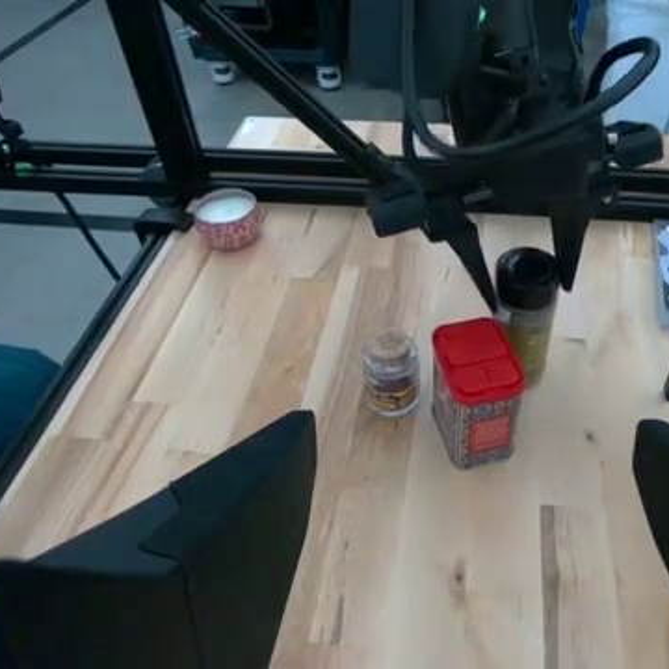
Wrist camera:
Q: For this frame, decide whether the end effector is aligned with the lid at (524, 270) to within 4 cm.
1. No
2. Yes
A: 1
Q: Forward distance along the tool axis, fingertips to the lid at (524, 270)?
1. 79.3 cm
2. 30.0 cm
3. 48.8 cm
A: 2
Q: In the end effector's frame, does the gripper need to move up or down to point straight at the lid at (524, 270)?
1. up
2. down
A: 2
